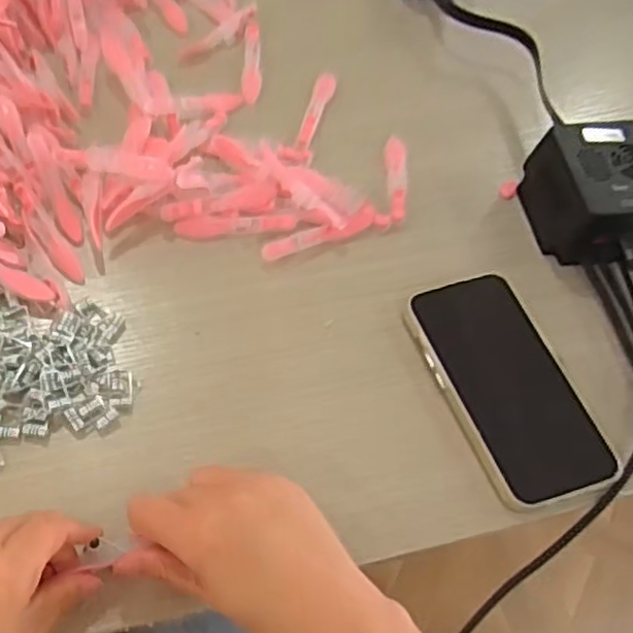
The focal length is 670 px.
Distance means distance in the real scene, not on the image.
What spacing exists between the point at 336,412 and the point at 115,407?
129mm

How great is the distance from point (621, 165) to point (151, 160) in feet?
0.961

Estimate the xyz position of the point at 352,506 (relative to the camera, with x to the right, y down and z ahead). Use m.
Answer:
(0.017, 0.105, 0.366)

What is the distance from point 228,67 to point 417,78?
0.148 m

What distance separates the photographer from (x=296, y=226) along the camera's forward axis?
464 mm

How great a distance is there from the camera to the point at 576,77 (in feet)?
2.330

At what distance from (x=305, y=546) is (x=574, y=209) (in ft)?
0.949

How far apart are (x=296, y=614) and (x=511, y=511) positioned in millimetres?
159

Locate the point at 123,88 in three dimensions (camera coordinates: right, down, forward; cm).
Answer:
(-14.4, -16.2, 50.0)

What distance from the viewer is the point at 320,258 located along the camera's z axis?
0.470 m

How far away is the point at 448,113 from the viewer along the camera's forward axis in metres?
0.573

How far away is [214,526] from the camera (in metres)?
0.297

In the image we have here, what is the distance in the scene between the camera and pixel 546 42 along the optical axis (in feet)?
2.381

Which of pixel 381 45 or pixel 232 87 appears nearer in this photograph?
pixel 232 87

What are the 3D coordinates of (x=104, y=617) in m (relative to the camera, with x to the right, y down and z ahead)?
(-0.107, 0.154, 0.310)

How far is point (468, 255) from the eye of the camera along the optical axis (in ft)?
1.613

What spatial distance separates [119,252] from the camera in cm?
43.1

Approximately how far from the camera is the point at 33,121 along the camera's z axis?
46.4 centimetres

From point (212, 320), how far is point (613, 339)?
250mm
